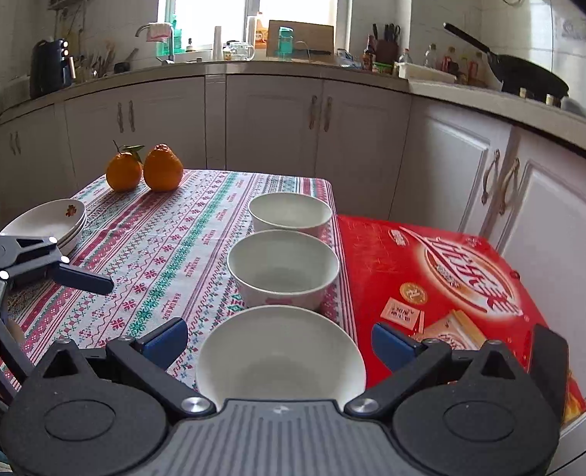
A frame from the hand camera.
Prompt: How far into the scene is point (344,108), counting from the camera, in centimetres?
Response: 107.6 centimetres

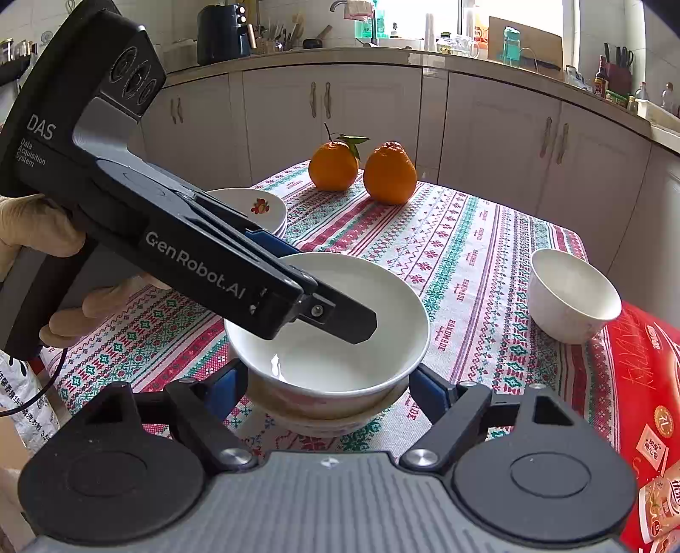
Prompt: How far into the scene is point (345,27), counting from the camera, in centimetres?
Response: 118.0 centimetres

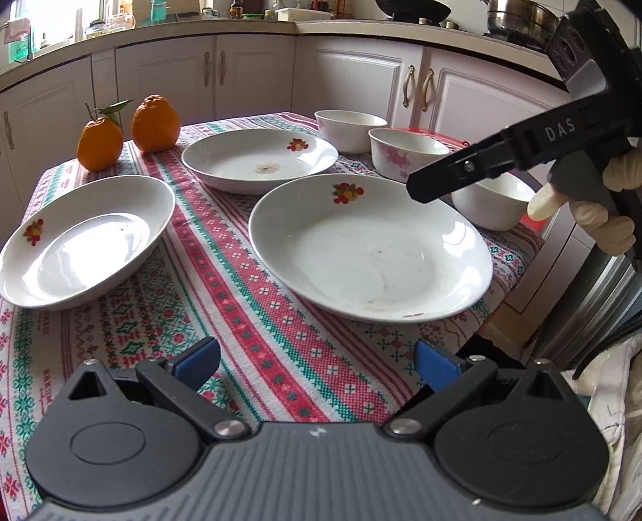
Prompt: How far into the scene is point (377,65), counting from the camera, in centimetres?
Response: 83.0 centimetres

